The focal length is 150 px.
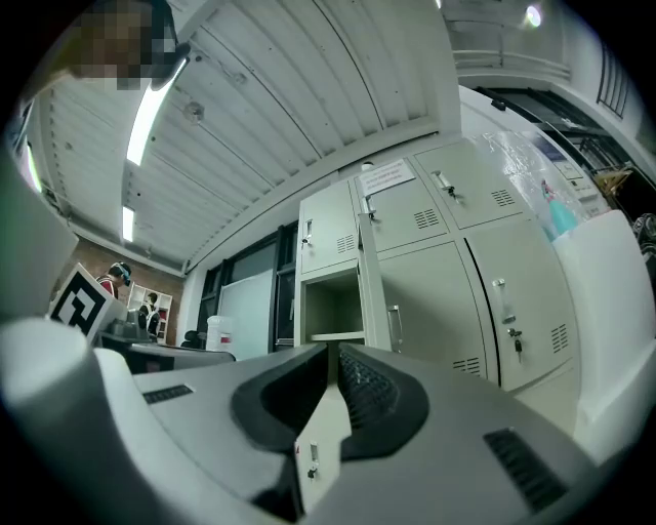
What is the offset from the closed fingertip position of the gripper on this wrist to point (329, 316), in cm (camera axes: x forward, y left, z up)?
(64.7, -0.6, -20.9)

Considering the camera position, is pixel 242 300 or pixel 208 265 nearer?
pixel 242 300

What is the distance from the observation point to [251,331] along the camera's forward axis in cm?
180.3

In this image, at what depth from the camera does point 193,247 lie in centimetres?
283.1

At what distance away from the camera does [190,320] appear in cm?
257.7

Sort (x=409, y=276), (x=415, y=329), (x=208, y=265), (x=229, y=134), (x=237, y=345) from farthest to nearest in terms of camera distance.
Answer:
1. (x=208, y=265)
2. (x=237, y=345)
3. (x=229, y=134)
4. (x=409, y=276)
5. (x=415, y=329)

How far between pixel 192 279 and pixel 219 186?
274.9 cm

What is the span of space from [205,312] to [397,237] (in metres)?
3.847

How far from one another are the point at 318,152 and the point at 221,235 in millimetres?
2197

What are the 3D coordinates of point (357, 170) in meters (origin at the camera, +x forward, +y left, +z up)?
(1.395, -0.275, 0.933)

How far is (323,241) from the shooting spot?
0.629m

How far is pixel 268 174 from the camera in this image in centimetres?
168.1

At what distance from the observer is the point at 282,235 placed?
2.050 m

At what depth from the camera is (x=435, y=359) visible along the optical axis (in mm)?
303

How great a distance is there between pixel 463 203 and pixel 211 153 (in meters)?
2.230

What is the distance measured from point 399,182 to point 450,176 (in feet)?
0.646

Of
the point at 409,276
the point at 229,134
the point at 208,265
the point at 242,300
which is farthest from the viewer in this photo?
the point at 208,265

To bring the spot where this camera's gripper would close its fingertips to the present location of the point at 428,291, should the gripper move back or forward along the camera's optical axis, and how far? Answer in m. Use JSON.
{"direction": "forward", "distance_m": 0.265}

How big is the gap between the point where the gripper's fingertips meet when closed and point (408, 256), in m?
0.414

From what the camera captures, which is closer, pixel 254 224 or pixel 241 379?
pixel 241 379

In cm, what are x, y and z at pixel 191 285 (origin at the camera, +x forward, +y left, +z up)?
(296.4, 332.2, -51.5)

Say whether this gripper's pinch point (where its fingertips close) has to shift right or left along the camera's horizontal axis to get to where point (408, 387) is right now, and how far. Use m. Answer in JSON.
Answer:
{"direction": "right", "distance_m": 0.040}

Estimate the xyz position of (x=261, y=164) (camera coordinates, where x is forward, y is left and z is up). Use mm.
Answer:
(1544, 793, 1166)

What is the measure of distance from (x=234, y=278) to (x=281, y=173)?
208.4 cm

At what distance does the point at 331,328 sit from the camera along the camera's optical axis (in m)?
0.746

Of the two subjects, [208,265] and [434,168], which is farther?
[208,265]

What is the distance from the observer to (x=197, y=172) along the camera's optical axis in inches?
55.92
